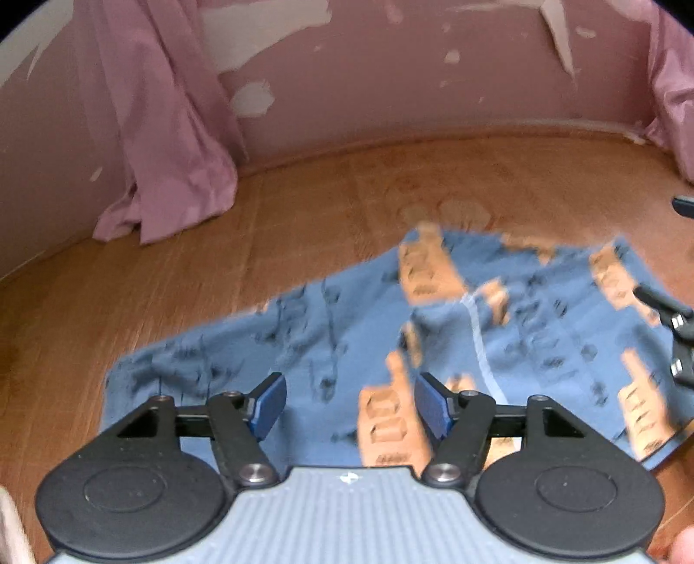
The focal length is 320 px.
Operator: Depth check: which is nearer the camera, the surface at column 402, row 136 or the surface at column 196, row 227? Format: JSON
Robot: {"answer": "surface at column 196, row 227"}
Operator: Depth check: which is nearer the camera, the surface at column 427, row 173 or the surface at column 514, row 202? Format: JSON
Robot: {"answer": "surface at column 514, row 202"}
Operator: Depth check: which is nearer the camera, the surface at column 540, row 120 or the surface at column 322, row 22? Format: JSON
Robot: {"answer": "surface at column 322, row 22"}
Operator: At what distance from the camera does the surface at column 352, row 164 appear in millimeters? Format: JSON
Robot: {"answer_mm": 402}
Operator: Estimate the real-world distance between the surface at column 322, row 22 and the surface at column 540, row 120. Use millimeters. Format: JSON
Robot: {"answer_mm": 431}
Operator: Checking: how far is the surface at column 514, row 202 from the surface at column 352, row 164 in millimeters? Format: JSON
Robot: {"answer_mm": 213}
